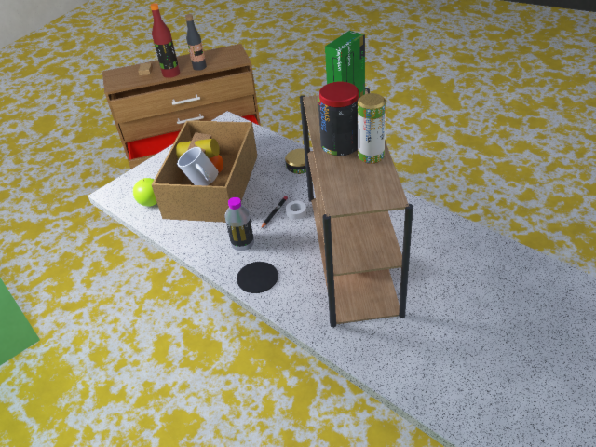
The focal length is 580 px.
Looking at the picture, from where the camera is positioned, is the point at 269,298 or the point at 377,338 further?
the point at 269,298

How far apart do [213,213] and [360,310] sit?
491 mm

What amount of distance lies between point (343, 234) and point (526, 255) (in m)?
0.473

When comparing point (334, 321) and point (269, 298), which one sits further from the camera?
point (269, 298)

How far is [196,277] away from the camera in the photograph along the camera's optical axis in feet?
8.123

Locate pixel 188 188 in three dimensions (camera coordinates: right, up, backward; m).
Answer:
(-0.279, 0.089, -1.491)

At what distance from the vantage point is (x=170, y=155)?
1605mm

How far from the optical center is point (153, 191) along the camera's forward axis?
1.583m

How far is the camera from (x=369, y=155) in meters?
1.147

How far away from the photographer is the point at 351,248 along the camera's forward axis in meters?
1.216

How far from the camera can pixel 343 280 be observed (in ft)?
4.464

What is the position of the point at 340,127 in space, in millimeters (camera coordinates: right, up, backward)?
(83, 189, -1137)

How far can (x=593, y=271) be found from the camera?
2323 mm

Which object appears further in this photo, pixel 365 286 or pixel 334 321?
pixel 365 286

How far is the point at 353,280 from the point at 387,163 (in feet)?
1.071

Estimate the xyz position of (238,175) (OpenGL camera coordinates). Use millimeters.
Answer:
(-160, 130, -1573)

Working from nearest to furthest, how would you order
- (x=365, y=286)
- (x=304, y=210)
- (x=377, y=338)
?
(x=377, y=338) < (x=365, y=286) < (x=304, y=210)

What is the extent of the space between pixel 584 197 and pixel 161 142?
1980 mm

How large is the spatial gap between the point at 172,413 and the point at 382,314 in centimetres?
106.5

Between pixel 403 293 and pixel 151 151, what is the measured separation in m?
1.841

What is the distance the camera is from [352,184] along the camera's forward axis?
3.673 ft

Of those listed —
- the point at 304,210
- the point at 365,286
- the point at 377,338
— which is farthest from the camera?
the point at 304,210

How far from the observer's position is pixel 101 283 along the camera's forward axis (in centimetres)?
249.7
